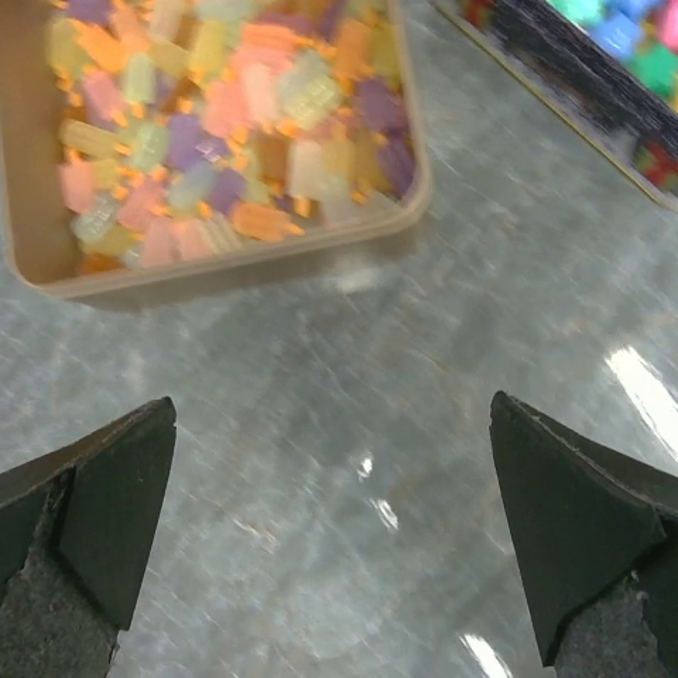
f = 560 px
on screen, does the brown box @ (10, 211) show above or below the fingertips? Above.
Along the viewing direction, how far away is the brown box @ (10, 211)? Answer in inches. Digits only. 9.8
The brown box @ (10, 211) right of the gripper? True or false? False.
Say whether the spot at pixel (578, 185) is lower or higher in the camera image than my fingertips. Higher.
